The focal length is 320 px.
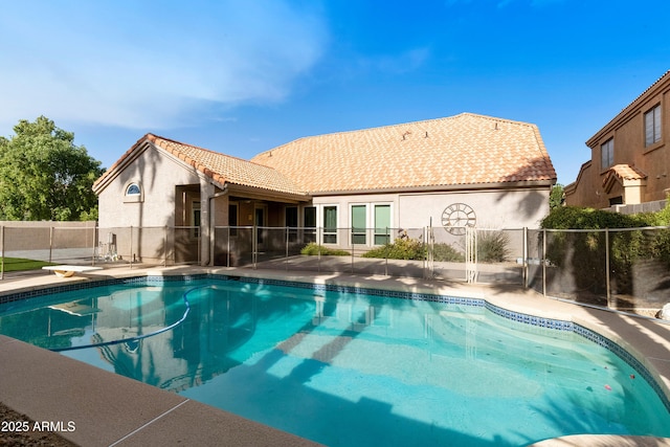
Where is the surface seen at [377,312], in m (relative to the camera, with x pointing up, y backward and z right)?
(-2.44, -8.63, 1.16)

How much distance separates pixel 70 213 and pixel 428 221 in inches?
1185

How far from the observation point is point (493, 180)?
47.0 feet

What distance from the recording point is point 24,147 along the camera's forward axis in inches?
1032

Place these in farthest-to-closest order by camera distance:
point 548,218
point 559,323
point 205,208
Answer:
point 205,208, point 548,218, point 559,323

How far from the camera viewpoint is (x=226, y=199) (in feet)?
45.7

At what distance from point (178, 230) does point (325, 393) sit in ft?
38.6

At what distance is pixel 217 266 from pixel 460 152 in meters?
13.6

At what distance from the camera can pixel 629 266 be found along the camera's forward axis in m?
6.78

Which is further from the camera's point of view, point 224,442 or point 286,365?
point 286,365

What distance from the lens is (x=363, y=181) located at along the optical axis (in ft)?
56.7

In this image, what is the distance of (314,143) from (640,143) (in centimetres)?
1896

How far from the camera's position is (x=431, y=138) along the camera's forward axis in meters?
19.3

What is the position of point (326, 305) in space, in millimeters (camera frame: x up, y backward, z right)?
(-2439, -9414, -266)

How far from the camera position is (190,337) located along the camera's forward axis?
6.95 m

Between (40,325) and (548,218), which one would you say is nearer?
(40,325)

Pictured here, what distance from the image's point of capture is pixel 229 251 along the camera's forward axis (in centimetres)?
1341

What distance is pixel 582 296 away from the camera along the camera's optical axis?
7582mm

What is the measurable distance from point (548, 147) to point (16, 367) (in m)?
21.0

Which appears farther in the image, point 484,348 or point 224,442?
point 484,348

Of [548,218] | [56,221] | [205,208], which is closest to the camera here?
[548,218]

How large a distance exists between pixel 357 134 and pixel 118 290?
1714 cm

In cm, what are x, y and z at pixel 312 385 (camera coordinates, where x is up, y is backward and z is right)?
(-247, -480, -34)
